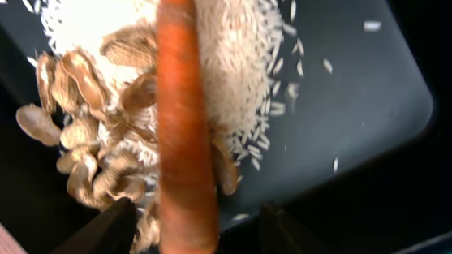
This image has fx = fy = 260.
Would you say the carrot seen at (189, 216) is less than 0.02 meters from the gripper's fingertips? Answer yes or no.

Yes.

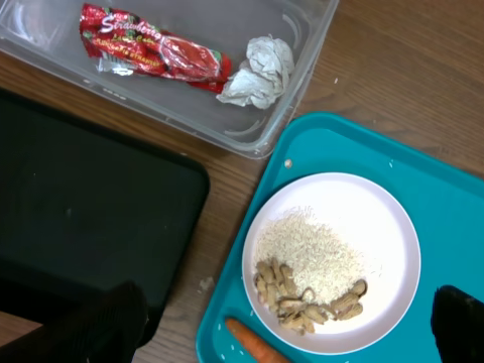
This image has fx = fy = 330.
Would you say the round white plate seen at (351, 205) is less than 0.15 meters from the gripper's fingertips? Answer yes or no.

No.

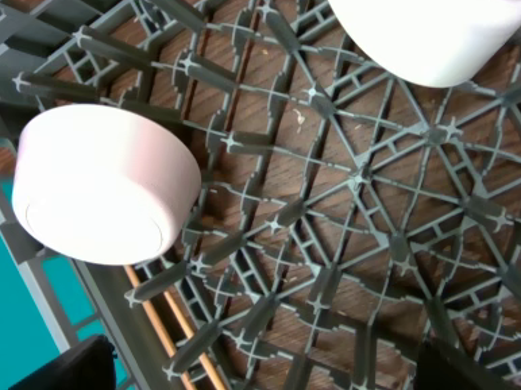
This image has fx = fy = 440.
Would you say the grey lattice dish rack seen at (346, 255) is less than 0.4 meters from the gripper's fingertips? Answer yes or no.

Yes.

